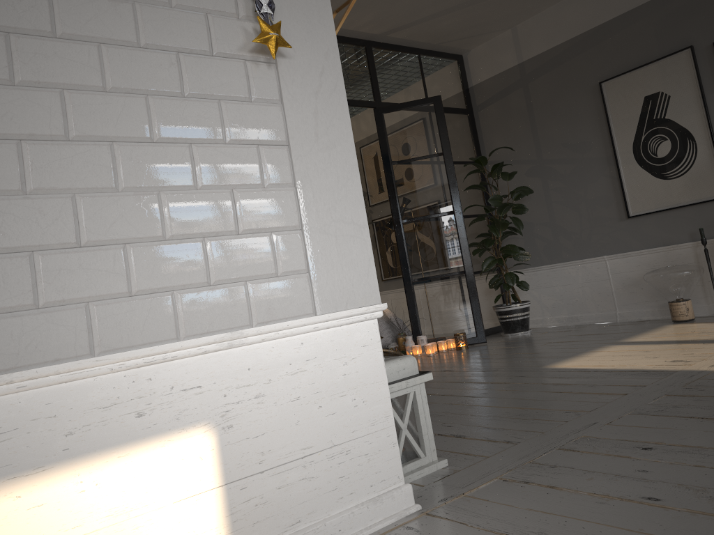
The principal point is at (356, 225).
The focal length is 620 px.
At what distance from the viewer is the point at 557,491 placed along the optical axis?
1.73 metres

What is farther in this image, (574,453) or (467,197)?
(467,197)

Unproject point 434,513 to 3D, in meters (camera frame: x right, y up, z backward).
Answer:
(0.22, -0.80, -1.71)

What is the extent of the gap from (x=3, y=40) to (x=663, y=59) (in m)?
5.05

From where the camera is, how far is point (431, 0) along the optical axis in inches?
209

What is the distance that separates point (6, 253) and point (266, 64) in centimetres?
83

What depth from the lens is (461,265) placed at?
5593 mm

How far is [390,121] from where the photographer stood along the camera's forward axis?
5797 mm

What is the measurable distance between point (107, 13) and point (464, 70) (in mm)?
5664

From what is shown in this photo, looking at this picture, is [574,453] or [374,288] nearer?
[374,288]

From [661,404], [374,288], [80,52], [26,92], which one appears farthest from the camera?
[661,404]

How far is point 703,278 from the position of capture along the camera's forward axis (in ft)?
16.2

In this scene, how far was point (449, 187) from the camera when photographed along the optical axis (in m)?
5.66

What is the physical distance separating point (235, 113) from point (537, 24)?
510 cm

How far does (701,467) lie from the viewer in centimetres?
173

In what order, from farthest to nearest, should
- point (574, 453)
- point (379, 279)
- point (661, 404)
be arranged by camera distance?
1. point (379, 279)
2. point (661, 404)
3. point (574, 453)

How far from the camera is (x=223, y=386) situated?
1.50 metres

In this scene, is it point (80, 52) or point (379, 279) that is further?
point (379, 279)

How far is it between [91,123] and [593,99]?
5078mm

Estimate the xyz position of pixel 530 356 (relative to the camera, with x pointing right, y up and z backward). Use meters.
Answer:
(1.22, -0.92, -4.33)

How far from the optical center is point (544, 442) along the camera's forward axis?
221cm

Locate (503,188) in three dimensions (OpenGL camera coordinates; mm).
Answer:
(1528, 385, -6423)

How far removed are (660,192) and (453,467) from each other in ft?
12.8
